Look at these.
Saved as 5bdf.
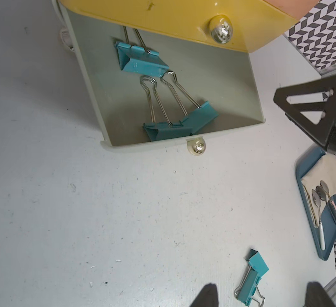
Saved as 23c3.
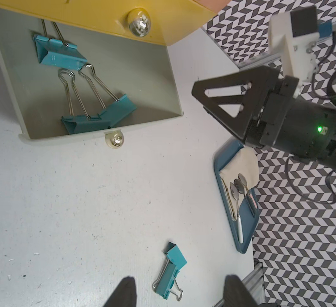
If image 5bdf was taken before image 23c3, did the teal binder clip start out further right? yes
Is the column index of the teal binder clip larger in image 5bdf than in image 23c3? yes
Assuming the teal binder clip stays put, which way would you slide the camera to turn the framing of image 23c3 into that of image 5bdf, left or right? left
